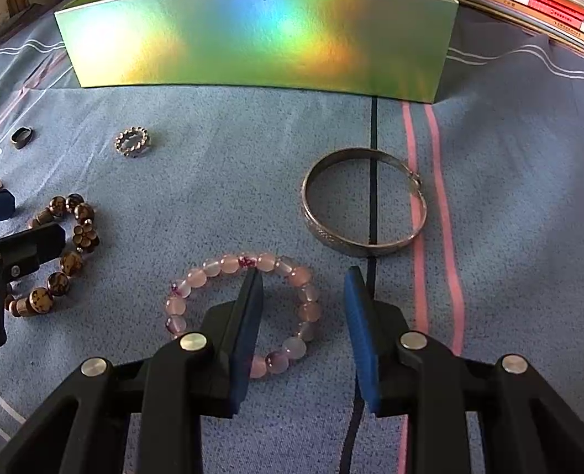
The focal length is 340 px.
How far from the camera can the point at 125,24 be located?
171 mm

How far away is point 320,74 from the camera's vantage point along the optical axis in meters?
0.191

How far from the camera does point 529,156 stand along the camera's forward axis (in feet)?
0.551

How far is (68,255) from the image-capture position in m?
0.134

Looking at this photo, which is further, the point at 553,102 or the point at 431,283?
the point at 553,102

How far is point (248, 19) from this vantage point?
16.4 cm

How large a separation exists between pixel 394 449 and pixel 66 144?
24.8cm

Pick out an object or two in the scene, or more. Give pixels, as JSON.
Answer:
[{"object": "pink bead bracelet", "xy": [309, 312]}]

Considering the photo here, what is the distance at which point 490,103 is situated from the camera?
0.189 m

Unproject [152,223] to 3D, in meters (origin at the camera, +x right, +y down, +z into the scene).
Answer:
(-0.066, -0.005, 0.152)

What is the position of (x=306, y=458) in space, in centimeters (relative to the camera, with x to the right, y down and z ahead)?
(0.4, 7.5, 9.7)

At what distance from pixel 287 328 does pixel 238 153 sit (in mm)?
98

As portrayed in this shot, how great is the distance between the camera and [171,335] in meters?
0.123

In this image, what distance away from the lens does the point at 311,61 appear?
183mm

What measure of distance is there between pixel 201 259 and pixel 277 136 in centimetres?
8.2

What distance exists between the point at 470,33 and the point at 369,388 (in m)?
0.322

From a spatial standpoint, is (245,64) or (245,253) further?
(245,64)

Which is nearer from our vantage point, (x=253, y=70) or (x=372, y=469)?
(x=372, y=469)
